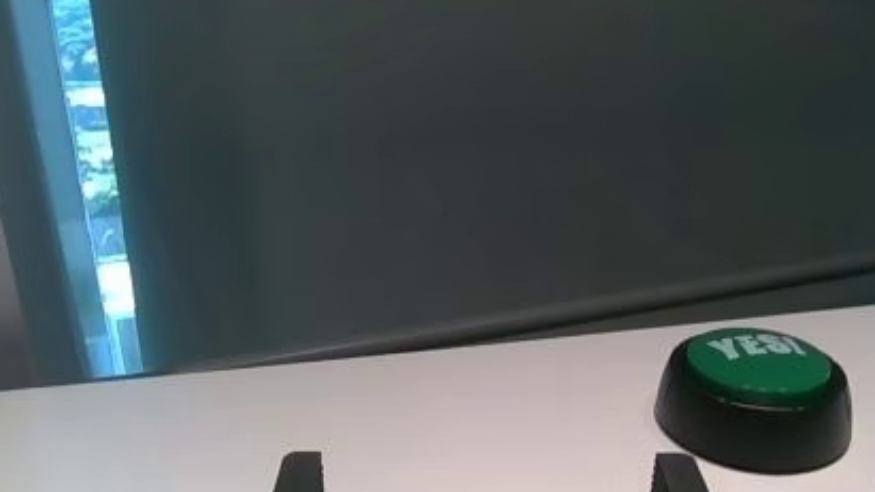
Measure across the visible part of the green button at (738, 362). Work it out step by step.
Physical span ≈ 6.0 cm
Edges: (686, 355), (831, 376)
Span in pixels = sqrt((831 - 686)^2 + (376 - 355)^2) = 147 px
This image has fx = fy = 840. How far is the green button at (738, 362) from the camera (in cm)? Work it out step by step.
Distance from the camera = focal length * physical span / span in pixels = 840 * 6.0 / 147 = 34.3 cm
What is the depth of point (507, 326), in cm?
79.6
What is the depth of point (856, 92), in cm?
94.9
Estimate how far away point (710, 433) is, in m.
0.349
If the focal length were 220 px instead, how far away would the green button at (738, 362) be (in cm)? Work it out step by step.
Distance from the camera = focal length * physical span / span in pixels = 220 * 6.0 / 147 = 9.0 cm
